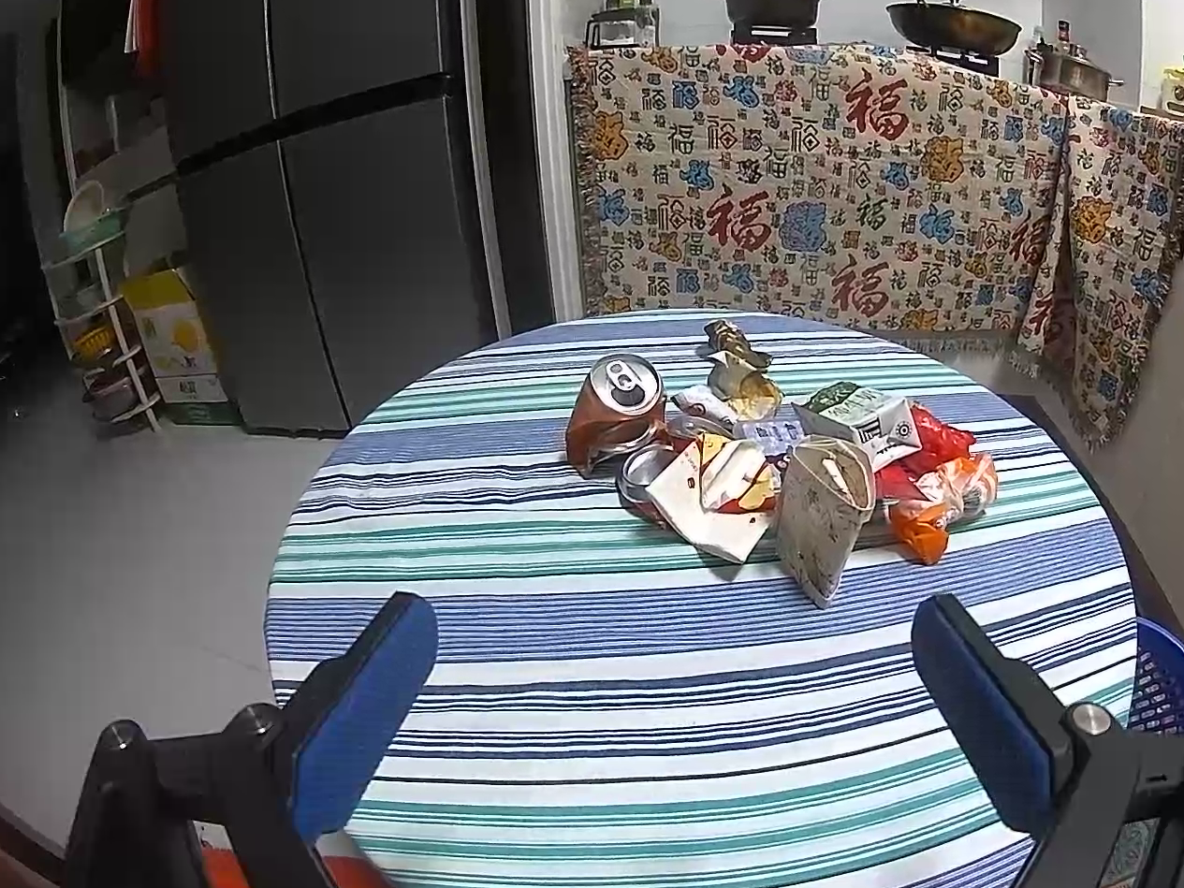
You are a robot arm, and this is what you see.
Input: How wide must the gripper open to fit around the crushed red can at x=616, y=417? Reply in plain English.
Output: The breadth of the crushed red can at x=616, y=417 is about 62 millimetres.
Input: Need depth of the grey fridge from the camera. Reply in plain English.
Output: In camera coordinates, the grey fridge has a depth of 991 millimetres.
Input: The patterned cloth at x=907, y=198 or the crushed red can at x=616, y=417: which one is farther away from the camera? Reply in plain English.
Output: As for the patterned cloth at x=907, y=198 and the crushed red can at x=616, y=417, the farther away is the patterned cloth.
